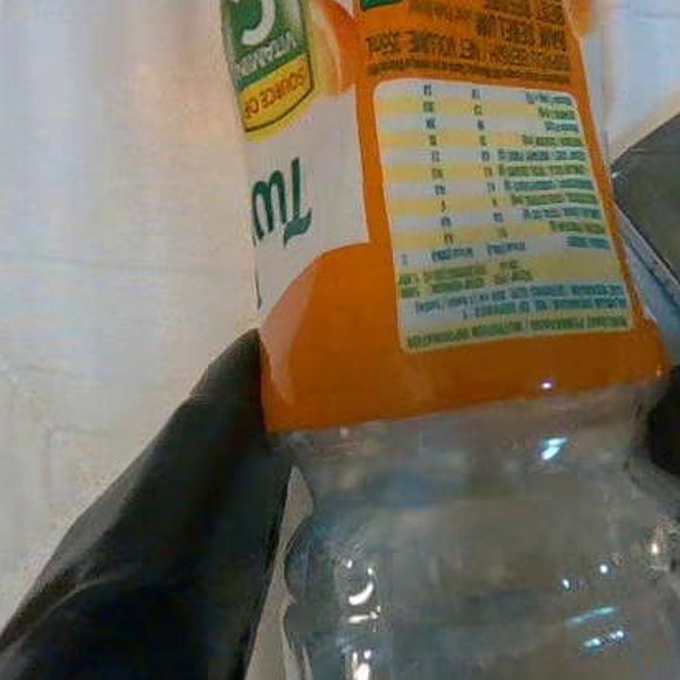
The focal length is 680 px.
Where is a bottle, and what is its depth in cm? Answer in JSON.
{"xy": [494, 555], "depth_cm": 7.2}
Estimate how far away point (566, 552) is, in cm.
7.3
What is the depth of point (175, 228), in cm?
11.5
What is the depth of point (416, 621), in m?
0.07
